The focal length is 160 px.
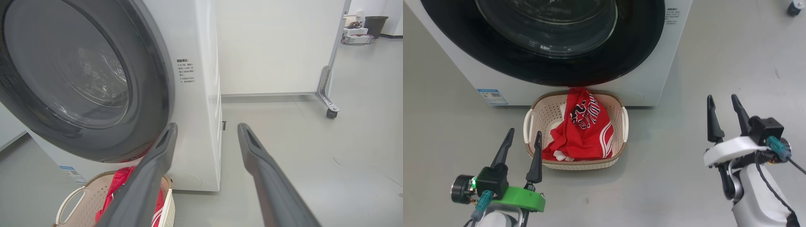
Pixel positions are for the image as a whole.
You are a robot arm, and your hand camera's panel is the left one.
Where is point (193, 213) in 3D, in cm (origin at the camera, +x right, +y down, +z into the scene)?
(-2.1, 31.4, 48.4)

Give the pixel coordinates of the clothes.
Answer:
[121, 180]

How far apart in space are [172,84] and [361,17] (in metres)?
3.23

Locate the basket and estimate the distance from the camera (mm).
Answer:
(84, 201), 435 mm

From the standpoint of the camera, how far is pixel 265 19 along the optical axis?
0.70 meters

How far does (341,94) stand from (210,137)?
1.06 m

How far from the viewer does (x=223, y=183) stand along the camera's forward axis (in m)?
0.56

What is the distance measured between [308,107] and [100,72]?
101.0 cm

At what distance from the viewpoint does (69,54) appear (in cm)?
34.3

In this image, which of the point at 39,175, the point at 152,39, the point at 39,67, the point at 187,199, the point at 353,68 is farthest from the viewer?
the point at 353,68

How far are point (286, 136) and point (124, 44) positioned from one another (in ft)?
2.43

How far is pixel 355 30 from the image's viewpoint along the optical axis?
2.01m

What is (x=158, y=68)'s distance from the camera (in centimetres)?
24.3

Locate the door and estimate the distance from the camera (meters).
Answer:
(94, 78), 0.372 meters

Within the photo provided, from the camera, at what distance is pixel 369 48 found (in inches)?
67.04

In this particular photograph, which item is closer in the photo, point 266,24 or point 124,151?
point 124,151

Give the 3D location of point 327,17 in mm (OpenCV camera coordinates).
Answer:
(558, -421, 649)

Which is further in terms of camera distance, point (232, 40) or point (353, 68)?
point (353, 68)

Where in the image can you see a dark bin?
[373,25]

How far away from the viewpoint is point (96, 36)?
0.986 ft

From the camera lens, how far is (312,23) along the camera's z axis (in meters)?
0.68
